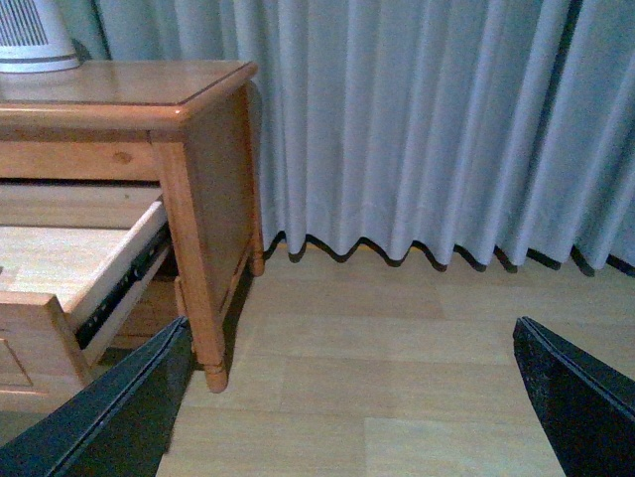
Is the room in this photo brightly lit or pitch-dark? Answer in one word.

Bright

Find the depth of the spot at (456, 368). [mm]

I'd estimate 753 mm.

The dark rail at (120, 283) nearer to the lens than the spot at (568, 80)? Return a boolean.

true

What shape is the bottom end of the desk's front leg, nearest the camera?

Rounded, like a turned foot

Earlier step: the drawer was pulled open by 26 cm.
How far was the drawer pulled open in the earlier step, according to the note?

26 cm

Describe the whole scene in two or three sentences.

A brown wooden desk stands on the left with a drawer pulled open and a pale object on top. Pleated blue-grey curtains hang along the back, above a light wood-look floor. Two dark, mesh-textured gripper fingers reach in from the lower corners.

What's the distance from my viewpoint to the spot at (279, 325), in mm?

I'd estimate 860 mm.

